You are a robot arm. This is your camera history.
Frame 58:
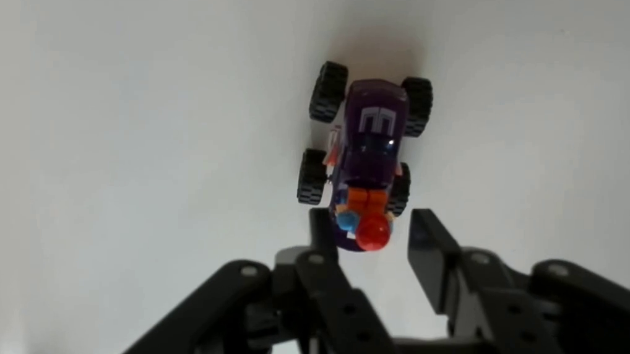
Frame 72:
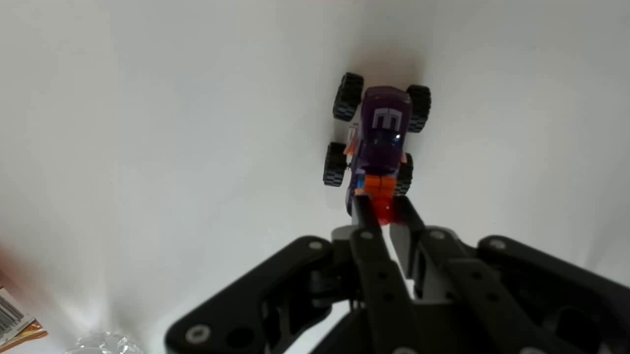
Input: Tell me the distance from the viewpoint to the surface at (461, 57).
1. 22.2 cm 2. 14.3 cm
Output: 1
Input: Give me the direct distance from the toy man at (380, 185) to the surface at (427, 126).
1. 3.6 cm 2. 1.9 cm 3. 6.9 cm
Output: 3
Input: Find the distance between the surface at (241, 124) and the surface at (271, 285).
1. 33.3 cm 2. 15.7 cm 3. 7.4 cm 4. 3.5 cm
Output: 2
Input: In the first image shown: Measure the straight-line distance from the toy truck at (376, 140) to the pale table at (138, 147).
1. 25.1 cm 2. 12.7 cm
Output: 2
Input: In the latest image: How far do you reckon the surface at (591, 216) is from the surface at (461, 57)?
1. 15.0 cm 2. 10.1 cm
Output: 1
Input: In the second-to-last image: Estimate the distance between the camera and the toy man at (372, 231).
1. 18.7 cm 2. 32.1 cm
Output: 1
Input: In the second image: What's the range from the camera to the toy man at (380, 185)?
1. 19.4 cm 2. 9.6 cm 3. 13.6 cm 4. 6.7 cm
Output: 1
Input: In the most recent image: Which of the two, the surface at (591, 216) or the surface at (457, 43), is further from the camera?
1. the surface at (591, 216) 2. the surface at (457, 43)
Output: 1
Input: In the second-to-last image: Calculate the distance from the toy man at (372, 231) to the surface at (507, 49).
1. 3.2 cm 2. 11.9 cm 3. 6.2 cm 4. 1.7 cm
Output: 2
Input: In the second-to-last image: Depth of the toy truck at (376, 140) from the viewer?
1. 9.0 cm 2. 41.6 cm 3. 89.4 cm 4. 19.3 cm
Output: 4
